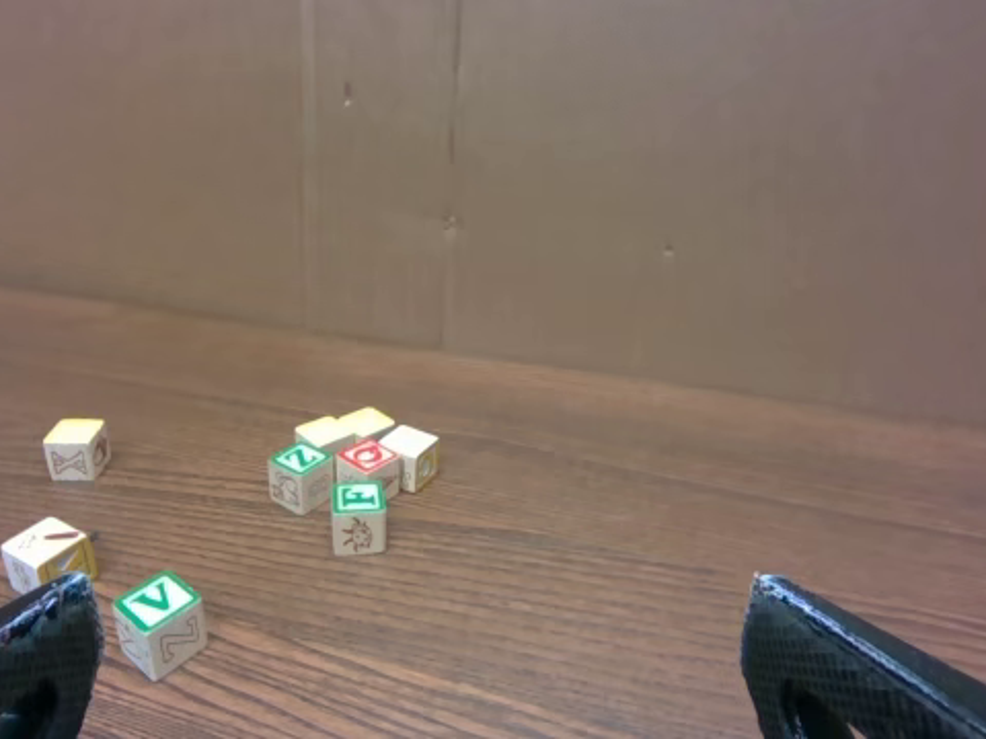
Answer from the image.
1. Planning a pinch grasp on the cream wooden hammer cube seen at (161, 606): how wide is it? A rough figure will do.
4 centimeters
